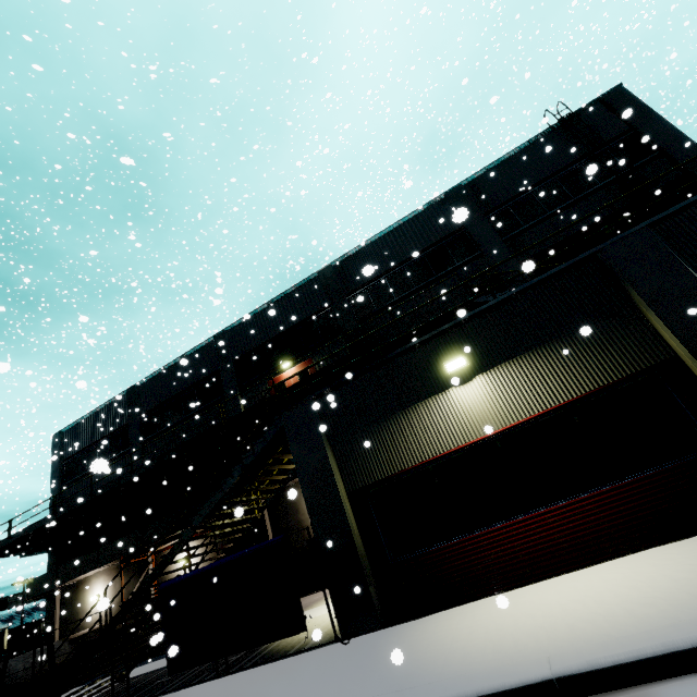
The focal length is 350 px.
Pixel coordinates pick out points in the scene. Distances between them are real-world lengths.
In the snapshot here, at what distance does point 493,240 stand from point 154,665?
22.3 m

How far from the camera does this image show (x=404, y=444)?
7.78m

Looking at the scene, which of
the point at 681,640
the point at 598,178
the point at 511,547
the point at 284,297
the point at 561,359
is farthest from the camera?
the point at 284,297

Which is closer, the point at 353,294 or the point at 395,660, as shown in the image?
the point at 395,660

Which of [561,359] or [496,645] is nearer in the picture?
[496,645]

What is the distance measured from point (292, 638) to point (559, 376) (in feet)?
30.2

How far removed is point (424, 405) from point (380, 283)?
468 inches

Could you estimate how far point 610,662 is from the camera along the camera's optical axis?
3.11 meters

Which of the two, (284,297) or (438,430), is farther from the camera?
(284,297)

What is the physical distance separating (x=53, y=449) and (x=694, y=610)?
33.9 meters

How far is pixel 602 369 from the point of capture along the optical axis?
6.67 metres

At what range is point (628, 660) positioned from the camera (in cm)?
306

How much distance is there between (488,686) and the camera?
3412 mm

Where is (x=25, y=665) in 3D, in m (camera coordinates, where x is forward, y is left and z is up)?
(14.34, 13.29, -13.07)

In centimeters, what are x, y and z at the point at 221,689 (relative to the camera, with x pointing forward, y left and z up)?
(661, 240, -647)

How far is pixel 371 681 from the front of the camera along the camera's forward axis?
4539 millimetres

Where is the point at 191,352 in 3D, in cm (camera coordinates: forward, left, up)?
(2292, 1035, -25)

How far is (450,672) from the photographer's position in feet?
13.0

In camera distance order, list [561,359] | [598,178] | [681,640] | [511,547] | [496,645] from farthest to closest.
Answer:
[598,178], [561,359], [511,547], [496,645], [681,640]

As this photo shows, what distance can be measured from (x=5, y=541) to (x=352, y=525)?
2450cm

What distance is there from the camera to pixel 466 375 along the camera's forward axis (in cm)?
767

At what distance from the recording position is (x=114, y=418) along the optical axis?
24203mm

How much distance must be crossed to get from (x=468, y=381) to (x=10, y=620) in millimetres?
78148
